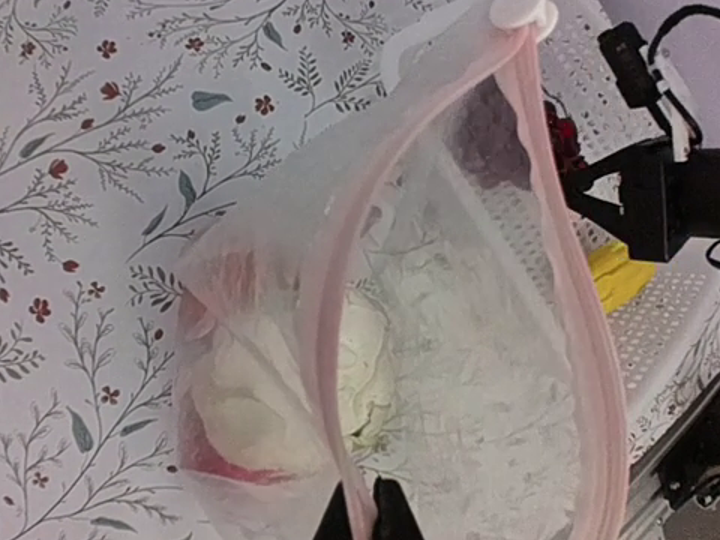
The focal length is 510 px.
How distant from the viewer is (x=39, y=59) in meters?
0.334

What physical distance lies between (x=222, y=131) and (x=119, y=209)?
0.101 metres

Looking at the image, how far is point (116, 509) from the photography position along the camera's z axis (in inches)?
12.48

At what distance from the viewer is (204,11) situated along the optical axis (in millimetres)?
387

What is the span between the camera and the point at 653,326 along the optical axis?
1.417 feet

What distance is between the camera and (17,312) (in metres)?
0.312

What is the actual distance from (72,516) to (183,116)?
0.317m

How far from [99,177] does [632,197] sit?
0.365 meters

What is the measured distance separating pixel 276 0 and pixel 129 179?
208mm

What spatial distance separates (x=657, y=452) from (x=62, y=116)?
68.2 centimetres

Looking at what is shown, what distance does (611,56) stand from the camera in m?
0.274

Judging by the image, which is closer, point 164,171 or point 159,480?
point 159,480

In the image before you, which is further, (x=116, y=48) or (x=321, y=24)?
(x=321, y=24)

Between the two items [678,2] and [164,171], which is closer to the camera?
[164,171]

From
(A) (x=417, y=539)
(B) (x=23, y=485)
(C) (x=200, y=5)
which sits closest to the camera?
(A) (x=417, y=539)

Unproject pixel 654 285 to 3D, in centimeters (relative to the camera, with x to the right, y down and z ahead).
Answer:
(30.0, 1.9, 46.3)

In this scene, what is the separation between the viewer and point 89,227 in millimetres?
338

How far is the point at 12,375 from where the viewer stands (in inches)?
12.01

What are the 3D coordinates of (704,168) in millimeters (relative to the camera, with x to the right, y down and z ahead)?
(204, -57, 251)

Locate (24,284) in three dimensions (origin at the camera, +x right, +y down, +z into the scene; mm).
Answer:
(-242, 13, 316)

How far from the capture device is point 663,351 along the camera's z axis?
0.406 m

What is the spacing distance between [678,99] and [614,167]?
0.199 ft

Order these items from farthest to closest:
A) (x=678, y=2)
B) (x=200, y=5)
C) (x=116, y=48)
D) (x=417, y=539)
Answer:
(x=678, y=2), (x=200, y=5), (x=116, y=48), (x=417, y=539)
